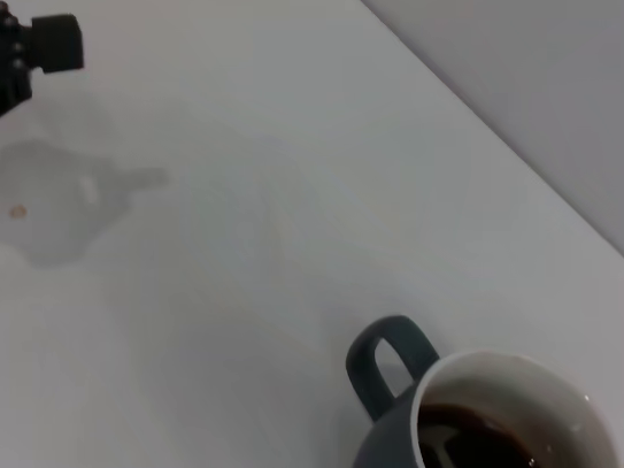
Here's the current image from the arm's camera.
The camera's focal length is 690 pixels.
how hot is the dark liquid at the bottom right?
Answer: Can't tell temperature from a photo.
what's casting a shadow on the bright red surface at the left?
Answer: The surface is whitish, not red; a dark object casts it.
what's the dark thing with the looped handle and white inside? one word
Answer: Mug
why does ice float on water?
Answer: Ice is less dense than liquid water, so it floats.
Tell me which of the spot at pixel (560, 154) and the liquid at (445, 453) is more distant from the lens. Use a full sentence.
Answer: Looking at the spot at pixel (560, 154) and the liquid at (445, 453), the one further back is the spot at pixel (560, 154).
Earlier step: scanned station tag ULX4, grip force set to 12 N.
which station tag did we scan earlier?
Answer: The scanned station tag was ULX4.
